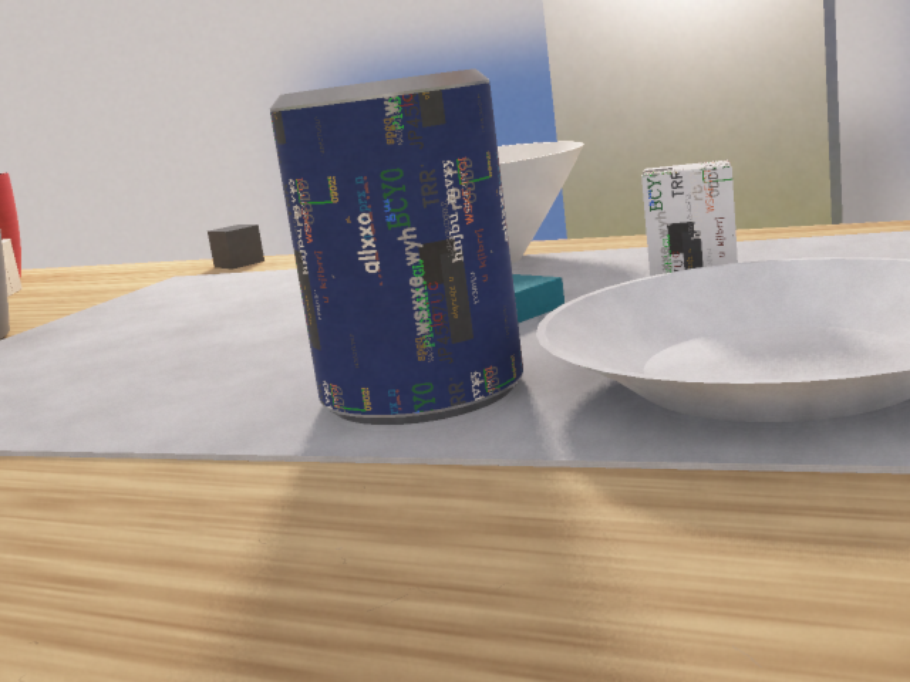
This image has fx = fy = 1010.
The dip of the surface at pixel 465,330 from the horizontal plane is 90 degrees.
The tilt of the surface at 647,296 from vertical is 58 degrees.
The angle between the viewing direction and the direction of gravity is 76 degrees.
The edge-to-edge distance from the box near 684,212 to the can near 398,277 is 0.09 m.
